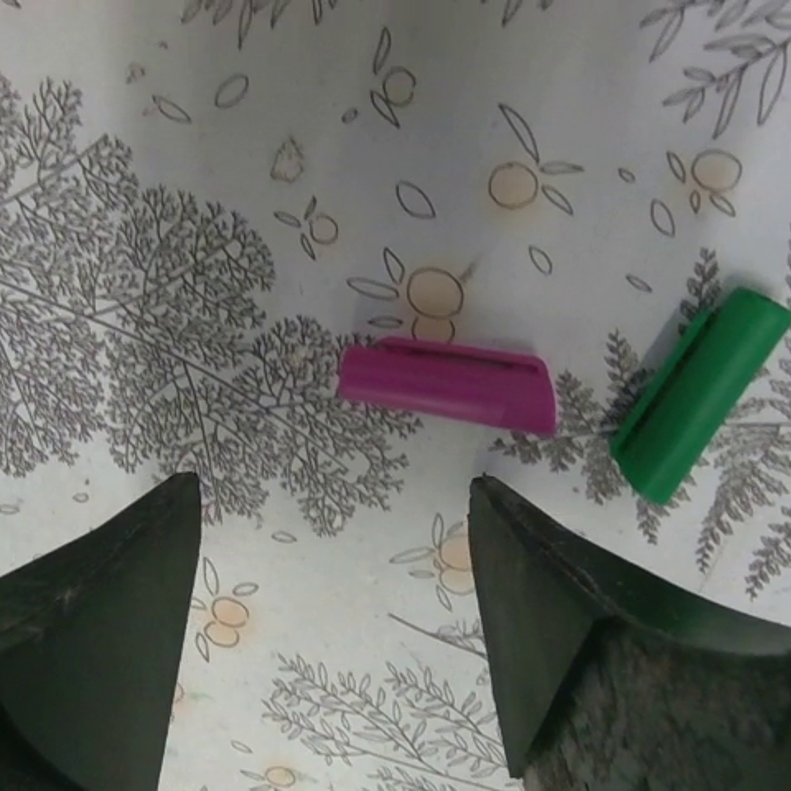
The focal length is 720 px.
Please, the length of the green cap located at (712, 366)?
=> approx. 4.1cm
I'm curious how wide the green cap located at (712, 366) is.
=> approx. 1.4cm
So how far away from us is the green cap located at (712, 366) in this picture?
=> approx. 12.6cm
